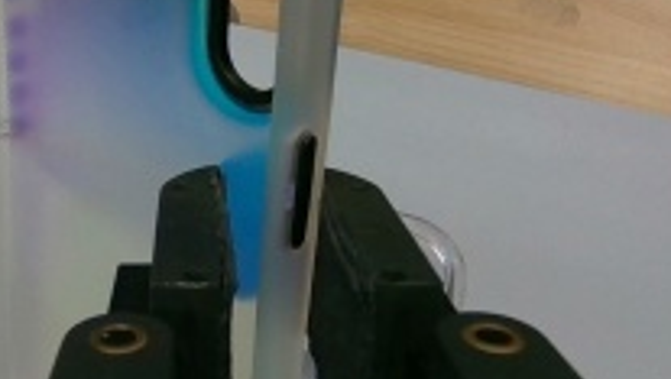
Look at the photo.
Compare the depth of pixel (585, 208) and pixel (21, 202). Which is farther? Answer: Given pixel (585, 208) and pixel (21, 202), the farther one from the lens is pixel (585, 208).
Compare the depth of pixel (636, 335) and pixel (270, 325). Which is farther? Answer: Given pixel (636, 335) and pixel (270, 325), the farther one from the lens is pixel (636, 335).
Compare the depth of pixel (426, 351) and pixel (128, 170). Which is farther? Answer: Given pixel (426, 351) and pixel (128, 170), the farther one from the lens is pixel (128, 170).
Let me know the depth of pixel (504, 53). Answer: Looking through the camera, pixel (504, 53) is about 297 millimeters away.
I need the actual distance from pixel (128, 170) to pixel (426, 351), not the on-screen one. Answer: The 3D distance between pixel (128, 170) and pixel (426, 351) comes to 65 millimeters.
